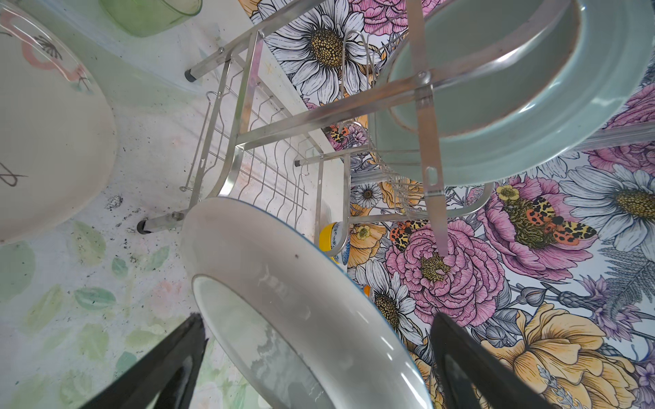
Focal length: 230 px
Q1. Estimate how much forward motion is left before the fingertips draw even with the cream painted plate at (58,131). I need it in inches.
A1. 7 in

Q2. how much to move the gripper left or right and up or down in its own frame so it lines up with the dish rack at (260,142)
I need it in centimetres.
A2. Left: 5 cm and up: 3 cm

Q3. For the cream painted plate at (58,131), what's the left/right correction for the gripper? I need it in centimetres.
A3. Left: 25 cm

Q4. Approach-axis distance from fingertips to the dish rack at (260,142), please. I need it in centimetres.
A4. 16 cm

